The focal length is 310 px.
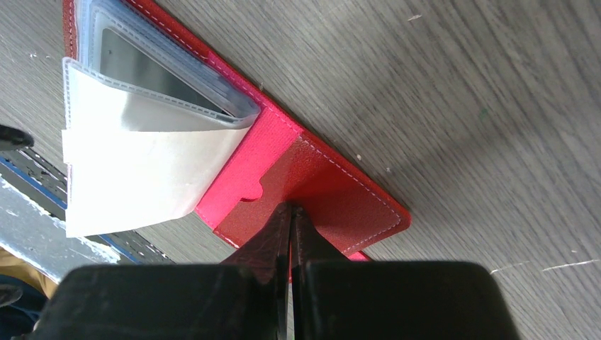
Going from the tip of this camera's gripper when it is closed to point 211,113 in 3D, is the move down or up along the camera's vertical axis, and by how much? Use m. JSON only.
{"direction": "up", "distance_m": 0.039}

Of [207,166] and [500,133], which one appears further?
[207,166]

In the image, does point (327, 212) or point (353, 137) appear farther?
point (327, 212)

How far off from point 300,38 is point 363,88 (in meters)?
0.03

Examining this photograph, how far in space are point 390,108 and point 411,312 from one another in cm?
7.8

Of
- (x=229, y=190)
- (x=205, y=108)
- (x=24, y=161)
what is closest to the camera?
(x=205, y=108)

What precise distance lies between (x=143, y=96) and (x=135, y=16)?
34 millimetres

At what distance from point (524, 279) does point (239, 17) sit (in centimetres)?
14.7

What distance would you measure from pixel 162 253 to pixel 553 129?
28.1 cm

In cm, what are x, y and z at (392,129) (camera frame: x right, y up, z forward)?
(3.2, 1.5, 10.3)

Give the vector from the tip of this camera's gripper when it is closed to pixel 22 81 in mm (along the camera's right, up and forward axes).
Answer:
(-156, 71, 27)

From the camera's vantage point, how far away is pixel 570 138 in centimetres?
8.3

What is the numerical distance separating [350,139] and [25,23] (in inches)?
6.25

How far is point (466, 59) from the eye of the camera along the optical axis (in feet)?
0.26

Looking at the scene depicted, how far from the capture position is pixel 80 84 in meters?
0.09

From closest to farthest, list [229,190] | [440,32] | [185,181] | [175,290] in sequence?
[175,290]
[440,32]
[185,181]
[229,190]

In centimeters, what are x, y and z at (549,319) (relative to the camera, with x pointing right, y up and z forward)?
(11.1, -6.4, 13.3)

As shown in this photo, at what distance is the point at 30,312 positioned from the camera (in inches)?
31.27

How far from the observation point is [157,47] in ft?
0.35

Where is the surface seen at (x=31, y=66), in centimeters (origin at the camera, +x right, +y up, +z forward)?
(-14.1, 5.7, 16.1)

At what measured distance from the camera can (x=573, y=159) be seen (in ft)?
0.28

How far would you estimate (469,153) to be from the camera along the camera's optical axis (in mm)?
97

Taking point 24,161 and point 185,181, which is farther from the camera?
point 24,161

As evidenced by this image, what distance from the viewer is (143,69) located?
108 mm

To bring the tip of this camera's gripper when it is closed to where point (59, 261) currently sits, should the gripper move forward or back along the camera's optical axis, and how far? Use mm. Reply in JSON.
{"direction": "forward", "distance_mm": 316}

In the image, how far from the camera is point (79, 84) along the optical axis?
0.09 meters

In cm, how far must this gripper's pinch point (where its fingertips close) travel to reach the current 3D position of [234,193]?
3.1
